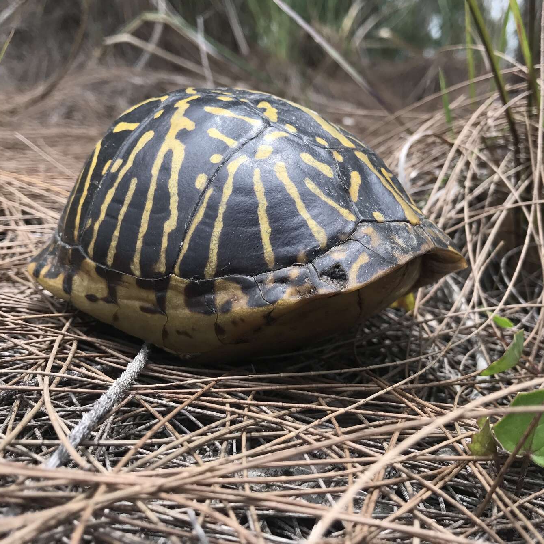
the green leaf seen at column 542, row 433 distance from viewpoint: 14 cm
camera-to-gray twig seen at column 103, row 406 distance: 16 cm
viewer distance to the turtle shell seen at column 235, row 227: 18 cm
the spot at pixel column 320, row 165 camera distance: 19 cm
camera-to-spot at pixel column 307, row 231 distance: 18 cm
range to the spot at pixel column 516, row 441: 14 cm
